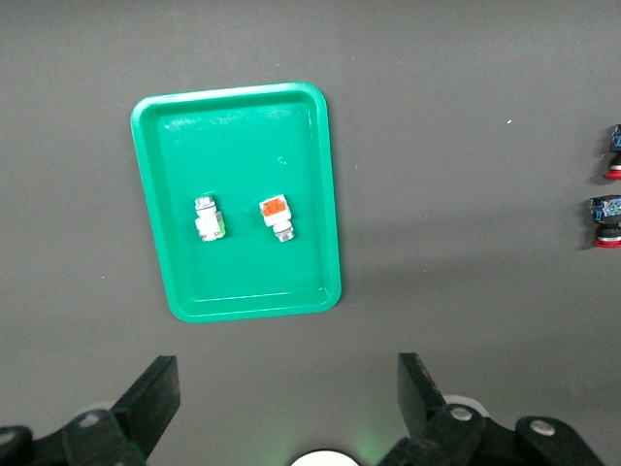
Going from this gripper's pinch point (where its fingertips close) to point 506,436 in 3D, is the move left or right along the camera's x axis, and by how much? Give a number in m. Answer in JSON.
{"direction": "right", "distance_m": 0.064}

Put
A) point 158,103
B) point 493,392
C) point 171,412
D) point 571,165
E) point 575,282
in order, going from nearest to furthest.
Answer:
point 171,412
point 158,103
point 571,165
point 575,282
point 493,392

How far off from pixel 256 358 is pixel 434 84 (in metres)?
0.502

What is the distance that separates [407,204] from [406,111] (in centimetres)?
13.3

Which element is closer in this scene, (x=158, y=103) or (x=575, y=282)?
(x=158, y=103)

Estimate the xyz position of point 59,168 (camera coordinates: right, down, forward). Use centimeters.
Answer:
(-36.7, -9.9, 53.9)

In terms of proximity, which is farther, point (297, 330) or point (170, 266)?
point (297, 330)

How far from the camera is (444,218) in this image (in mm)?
570

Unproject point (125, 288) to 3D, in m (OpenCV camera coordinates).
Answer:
(-0.296, 0.082, 0.590)

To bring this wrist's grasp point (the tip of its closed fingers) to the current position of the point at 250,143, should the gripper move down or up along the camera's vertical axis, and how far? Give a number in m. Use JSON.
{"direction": "up", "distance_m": 0.196}

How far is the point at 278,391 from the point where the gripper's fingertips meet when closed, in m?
0.525

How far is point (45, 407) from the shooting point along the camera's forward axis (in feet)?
2.118

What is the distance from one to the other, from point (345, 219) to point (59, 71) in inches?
17.51

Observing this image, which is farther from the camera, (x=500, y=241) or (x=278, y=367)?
(x=278, y=367)

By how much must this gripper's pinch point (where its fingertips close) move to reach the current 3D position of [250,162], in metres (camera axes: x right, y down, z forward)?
(-0.080, -0.169, 0.377)

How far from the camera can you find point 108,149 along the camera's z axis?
21.00 inches

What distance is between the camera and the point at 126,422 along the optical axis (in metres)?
0.113

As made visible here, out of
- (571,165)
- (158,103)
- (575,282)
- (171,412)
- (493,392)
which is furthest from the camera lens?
(493,392)

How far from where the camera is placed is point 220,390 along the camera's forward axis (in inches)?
25.30

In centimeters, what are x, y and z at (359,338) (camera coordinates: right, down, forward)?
(7.6, 16.7, 62.0)

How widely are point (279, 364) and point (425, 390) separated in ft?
1.787

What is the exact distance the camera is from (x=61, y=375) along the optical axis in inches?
24.77

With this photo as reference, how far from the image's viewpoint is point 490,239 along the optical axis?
57.9 centimetres

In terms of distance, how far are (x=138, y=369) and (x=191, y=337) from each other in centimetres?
11.3

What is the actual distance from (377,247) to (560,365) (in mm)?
390

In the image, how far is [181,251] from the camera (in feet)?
1.873

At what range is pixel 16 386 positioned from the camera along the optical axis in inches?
24.92
